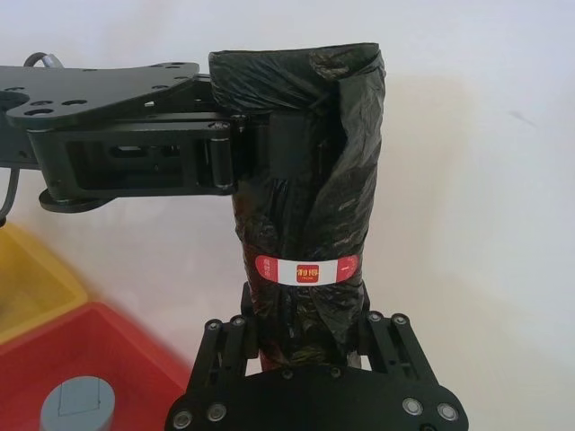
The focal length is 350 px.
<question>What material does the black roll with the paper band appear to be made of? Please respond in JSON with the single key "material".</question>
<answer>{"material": "plastic"}</answer>
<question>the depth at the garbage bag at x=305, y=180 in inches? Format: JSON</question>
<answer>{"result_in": 4}</answer>
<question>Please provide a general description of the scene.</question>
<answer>A black roll with a red and white label band is positioned between a black mechanical arm and a black gripper above a pale surface. At the lower left, parts of a yellow container and a red container are visible, and a grey round object appears by the red one.</answer>
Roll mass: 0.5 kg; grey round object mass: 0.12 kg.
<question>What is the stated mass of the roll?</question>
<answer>The stated mass of the roll is 0.5 kg.</answer>
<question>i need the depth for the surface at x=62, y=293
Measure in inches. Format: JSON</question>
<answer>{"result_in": 14}</answer>
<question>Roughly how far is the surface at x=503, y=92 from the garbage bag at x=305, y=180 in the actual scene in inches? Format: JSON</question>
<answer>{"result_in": 5}</answer>
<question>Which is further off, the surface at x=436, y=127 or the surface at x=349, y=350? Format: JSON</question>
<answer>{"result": "surface at x=436, y=127"}</answer>
